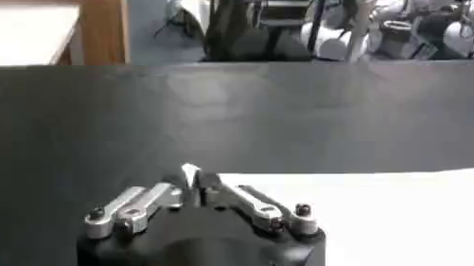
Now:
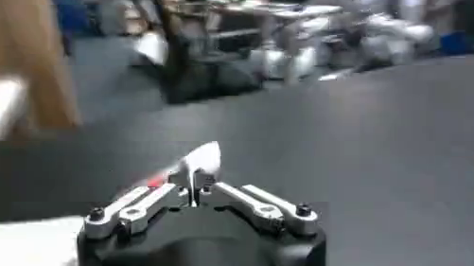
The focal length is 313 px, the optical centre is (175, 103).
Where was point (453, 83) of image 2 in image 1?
out of view
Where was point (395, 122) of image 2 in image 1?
out of view
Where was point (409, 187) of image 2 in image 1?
out of view
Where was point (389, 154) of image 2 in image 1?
out of view
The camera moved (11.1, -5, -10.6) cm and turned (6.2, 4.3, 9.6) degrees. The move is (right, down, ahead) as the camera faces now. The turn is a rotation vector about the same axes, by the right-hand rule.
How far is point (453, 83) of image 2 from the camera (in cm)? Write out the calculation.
In image 1: out of view, so can't triangulate
Depth by eye: about 58.6 cm
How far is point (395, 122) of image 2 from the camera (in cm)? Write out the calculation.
In image 1: out of view, so can't triangulate
Depth by eye: about 49.9 cm
